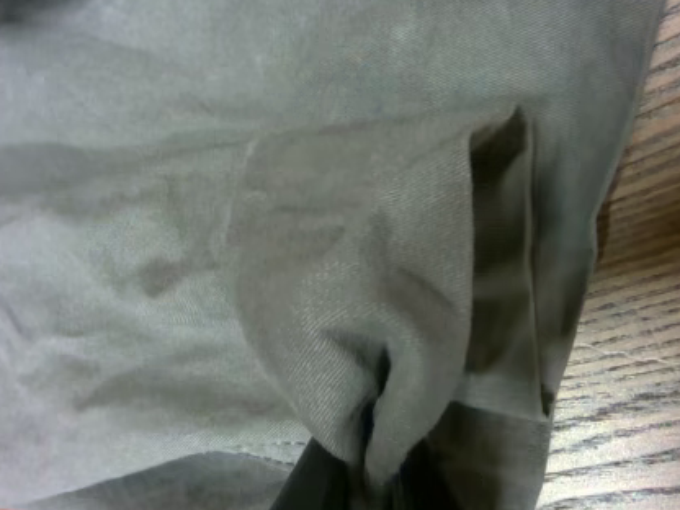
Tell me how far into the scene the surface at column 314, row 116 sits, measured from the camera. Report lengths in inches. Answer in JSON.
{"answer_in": 5.3}

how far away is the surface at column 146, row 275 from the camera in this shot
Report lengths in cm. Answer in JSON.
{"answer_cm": 15.9}

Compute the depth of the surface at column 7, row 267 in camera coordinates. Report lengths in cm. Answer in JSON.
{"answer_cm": 19.1}

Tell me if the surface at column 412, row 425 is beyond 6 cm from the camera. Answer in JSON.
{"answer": true}

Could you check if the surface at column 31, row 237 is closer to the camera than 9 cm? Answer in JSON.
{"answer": false}

